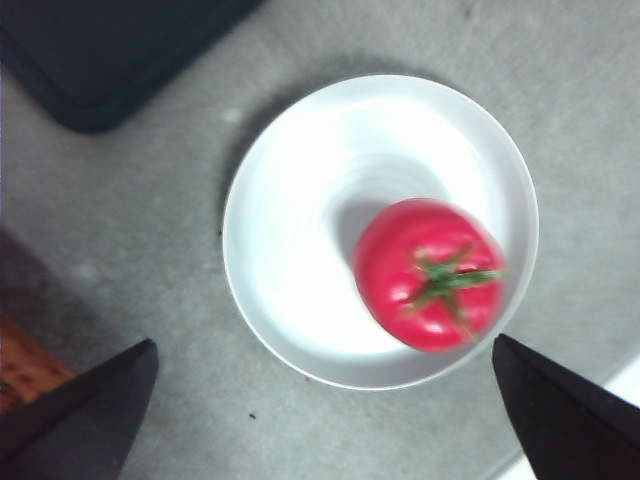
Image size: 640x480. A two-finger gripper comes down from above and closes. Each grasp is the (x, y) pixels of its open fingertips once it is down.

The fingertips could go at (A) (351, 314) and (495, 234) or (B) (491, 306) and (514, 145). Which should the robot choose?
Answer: A

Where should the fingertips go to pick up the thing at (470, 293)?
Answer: [[366, 331], [479, 210]]

